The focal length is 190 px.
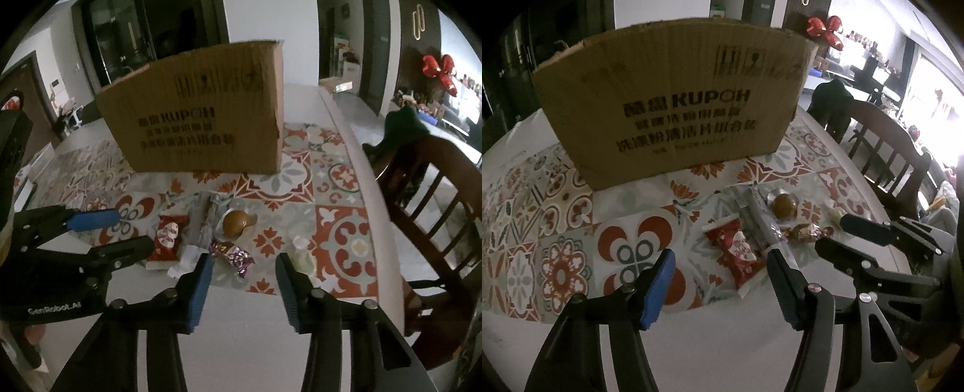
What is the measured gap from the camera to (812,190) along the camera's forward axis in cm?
20.4

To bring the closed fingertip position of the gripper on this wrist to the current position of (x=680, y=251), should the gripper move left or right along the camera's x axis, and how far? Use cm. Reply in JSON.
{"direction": "left", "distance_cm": 3.4}

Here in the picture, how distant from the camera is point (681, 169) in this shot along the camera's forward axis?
198mm

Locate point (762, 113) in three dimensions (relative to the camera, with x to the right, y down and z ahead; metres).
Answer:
(0.039, -0.088, 0.159)

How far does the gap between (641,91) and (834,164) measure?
26.2cm

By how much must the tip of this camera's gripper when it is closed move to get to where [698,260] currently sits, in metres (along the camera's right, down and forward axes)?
(-0.019, 0.013, 0.021)

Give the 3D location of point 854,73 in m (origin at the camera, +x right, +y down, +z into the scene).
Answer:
(2.326, -2.293, 1.955)

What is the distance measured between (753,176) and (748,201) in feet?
0.147

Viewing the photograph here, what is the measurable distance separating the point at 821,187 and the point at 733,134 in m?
0.128

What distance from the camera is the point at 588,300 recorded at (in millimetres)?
64

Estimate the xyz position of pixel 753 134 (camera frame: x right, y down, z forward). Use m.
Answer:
(0.035, -0.075, 0.183)

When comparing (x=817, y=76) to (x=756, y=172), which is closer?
(x=756, y=172)

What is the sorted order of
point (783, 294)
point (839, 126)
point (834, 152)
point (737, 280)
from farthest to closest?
1. point (839, 126)
2. point (834, 152)
3. point (737, 280)
4. point (783, 294)

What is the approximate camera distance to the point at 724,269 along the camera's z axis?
5.90 inches

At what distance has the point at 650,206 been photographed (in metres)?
0.174

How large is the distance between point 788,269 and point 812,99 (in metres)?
0.441

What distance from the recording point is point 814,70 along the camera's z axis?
1.566m

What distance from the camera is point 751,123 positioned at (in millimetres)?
168

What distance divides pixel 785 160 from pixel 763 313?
182 millimetres

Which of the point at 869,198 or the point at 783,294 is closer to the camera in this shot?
the point at 783,294

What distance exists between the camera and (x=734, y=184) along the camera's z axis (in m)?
0.197

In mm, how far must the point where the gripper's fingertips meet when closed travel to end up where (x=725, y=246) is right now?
12

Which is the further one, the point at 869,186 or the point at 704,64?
the point at 869,186

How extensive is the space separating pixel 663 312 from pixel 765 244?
10.1 centimetres

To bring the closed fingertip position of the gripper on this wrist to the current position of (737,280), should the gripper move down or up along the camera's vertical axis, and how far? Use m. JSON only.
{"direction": "down", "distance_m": 0.022}

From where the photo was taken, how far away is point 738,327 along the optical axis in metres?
0.125

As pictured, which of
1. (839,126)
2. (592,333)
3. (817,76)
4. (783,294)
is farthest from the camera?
(817,76)
